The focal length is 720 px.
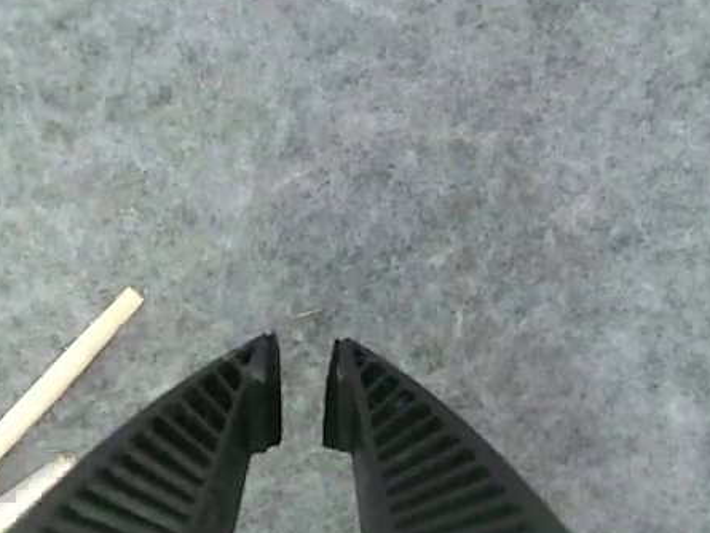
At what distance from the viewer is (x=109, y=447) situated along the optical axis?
3.64 inches

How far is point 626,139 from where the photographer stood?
158mm

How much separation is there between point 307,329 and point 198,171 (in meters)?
0.04

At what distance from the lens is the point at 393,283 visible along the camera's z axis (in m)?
0.15

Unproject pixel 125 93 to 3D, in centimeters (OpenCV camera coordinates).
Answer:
(-5.0, -3.8, 15.4)

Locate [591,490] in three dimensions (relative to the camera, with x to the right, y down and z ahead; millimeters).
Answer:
(48, 45, 152)

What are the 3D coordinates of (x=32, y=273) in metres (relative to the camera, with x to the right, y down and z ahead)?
(-0.068, 0.002, 0.151)

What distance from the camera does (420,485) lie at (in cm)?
9.7

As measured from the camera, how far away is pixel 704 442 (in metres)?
0.15

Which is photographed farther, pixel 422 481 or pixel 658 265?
pixel 658 265

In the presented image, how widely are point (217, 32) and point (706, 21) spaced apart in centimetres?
10.6

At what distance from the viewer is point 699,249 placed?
157 millimetres

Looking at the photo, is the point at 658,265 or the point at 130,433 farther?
the point at 658,265

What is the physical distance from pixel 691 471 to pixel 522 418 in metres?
0.04

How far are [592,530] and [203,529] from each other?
0.10 metres

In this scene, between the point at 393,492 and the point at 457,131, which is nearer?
the point at 393,492

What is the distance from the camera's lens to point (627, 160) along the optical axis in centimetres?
15.7

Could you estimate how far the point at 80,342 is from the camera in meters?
0.15

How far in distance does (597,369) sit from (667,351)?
1.5cm

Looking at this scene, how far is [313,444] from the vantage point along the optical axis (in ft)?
0.49
